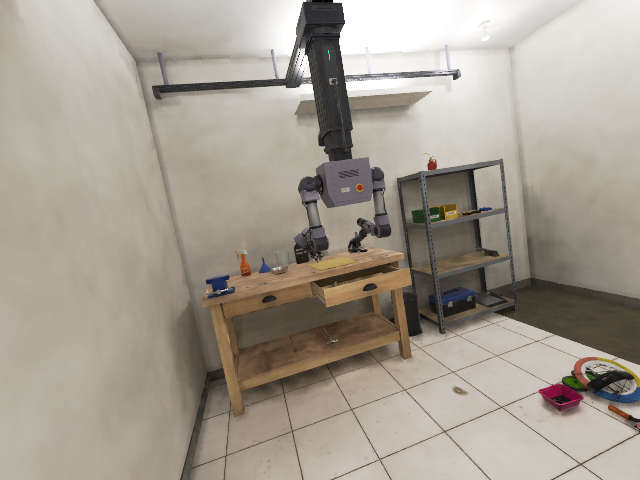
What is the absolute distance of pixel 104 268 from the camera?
1118mm

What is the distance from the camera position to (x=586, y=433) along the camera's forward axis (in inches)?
54.65

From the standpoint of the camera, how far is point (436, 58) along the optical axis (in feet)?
9.31

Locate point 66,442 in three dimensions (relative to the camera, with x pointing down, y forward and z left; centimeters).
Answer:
(54.8, 75.2, 68.6)

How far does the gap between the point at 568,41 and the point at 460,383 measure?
124.10 inches

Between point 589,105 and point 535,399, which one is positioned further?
point 589,105

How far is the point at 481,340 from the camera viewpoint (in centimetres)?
235.9

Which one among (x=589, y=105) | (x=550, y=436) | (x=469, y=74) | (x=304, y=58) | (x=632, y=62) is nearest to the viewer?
(x=550, y=436)

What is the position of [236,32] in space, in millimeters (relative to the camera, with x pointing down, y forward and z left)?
(-1520, 2036, 612)

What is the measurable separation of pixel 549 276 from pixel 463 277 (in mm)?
983

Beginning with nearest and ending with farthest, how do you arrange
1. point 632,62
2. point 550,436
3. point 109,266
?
point 109,266
point 550,436
point 632,62

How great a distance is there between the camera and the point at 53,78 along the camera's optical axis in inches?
40.70

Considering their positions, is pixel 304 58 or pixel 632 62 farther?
pixel 632 62

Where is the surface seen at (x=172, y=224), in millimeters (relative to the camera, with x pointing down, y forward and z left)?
(-127, 2282, 1211)

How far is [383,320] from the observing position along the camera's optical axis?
8.224ft

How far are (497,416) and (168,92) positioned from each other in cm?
312.4

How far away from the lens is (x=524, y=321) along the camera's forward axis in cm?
254.2

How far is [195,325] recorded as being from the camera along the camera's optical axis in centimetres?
236.1

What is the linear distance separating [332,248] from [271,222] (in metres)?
0.63

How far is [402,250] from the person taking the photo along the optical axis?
9.418ft

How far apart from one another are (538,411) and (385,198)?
193.1cm

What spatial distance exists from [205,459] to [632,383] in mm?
2489

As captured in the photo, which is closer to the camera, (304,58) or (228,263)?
(304,58)
